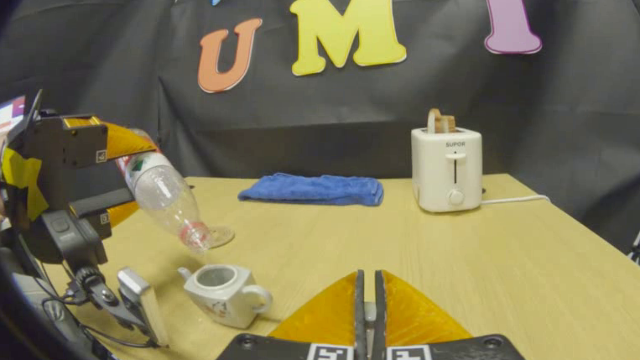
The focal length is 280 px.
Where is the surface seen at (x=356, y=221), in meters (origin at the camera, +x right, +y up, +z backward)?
(0.066, -0.089, -0.499)

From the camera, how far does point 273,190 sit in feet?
2.202

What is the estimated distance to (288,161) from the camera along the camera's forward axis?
0.853m

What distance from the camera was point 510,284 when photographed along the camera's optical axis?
220 mm

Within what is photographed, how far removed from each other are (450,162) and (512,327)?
0.340 m

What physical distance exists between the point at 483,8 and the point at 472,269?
26.59 inches

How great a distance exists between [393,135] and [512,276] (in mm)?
531

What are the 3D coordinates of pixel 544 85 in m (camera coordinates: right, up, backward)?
(0.540, 0.258, -0.441)

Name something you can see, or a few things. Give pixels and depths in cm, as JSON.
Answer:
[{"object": "tabletop", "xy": [489, 267], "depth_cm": 26.7}, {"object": "open teapot", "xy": [223, 294], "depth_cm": 20.9}]

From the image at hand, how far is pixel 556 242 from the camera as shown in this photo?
26.3cm

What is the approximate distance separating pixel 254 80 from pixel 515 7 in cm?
84.3

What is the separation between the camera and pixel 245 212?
59.5 centimetres

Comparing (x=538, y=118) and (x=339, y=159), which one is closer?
(x=538, y=118)

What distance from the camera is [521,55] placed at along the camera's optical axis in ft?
1.456

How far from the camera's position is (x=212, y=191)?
2.588 feet

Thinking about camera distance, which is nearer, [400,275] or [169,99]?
[400,275]

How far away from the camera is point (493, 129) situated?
1.871ft

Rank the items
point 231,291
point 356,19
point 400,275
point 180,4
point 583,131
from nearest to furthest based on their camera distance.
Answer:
1. point 231,291
2. point 400,275
3. point 583,131
4. point 356,19
5. point 180,4
